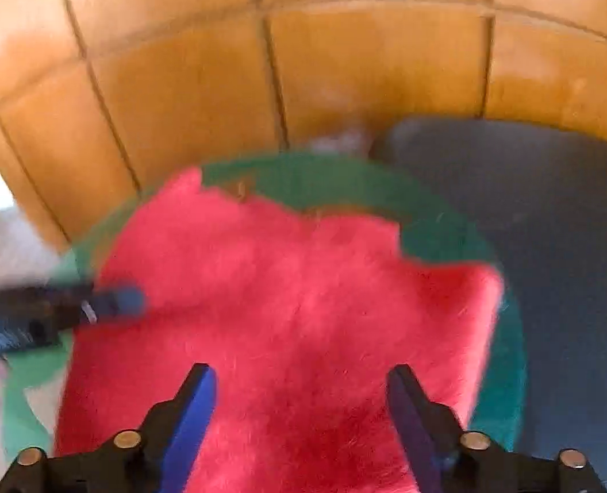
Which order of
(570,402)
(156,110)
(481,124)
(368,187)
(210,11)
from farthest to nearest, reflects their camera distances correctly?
(156,110) → (210,11) → (481,124) → (368,187) → (570,402)

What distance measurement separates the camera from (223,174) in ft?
1.492

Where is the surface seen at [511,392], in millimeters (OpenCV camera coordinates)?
(134, 90, 184)

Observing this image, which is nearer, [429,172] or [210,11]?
[429,172]

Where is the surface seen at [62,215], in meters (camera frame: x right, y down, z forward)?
(-0.843, -0.123, 1.041)

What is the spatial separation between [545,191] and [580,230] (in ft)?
0.220

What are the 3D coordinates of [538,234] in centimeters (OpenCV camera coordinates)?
(22.0, -1.5, 28.1)

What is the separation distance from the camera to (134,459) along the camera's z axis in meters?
0.068

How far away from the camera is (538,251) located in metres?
0.267

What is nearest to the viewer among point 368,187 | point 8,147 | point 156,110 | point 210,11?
point 368,187

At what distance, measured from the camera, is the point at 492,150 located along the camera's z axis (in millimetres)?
397

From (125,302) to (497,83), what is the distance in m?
0.668

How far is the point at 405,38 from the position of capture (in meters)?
0.526

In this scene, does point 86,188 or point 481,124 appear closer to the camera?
point 481,124

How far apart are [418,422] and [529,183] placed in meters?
0.359

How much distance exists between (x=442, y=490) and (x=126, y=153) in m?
0.947

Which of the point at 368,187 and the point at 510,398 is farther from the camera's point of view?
the point at 368,187

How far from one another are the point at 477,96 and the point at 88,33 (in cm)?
81.4

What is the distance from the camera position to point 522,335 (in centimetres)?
21.2

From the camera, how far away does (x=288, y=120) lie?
2.276ft

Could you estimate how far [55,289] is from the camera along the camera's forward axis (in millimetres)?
173

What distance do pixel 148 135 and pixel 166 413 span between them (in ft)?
2.694

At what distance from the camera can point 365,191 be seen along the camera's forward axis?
1.176ft
